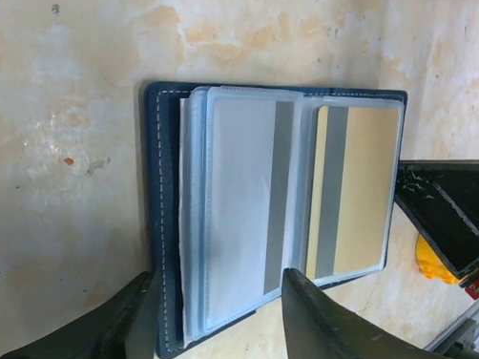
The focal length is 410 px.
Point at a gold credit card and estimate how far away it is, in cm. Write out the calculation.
Pixel: (357, 129)
Edges: (347, 272), (359, 106)
Size in the image = √((359 − 347)² + (272 − 106)²) = 166 px
Real size ≈ 8.7 cm
Distance = focal length × real size ÷ size in the image = 410 × 8.7 ÷ 166 = 21.5 cm
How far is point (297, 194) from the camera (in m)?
0.185
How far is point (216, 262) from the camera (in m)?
0.158
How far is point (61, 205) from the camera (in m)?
0.124
